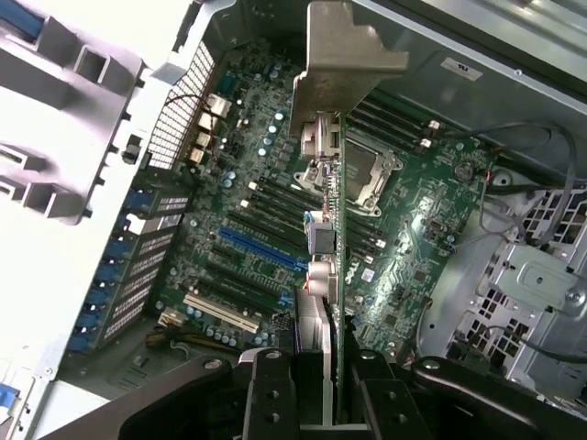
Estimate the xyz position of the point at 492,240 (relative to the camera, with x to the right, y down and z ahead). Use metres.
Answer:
(0.226, 0.018, 0.406)

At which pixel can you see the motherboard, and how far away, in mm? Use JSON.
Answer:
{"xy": [432, 229], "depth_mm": 394}

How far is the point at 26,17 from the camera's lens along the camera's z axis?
1.093 ft

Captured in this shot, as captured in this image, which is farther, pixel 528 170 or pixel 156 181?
pixel 528 170

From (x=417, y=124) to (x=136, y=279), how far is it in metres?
0.320

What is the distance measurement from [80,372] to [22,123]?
0.292m

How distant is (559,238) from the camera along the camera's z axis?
344 millimetres

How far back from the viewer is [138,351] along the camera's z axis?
331mm

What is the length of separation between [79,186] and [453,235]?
1.379 ft

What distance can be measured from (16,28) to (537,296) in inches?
21.13

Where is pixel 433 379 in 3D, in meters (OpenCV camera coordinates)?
(0.038, 0.041, 0.096)

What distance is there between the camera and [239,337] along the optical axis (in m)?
0.400

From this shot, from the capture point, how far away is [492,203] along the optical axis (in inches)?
15.90

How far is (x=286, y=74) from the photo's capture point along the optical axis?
38.0cm

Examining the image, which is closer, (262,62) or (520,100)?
(520,100)

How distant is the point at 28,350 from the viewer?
0.925 feet

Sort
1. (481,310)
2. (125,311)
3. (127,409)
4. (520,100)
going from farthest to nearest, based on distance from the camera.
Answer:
(481,310) → (125,311) → (520,100) → (127,409)

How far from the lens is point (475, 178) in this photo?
1.283 ft
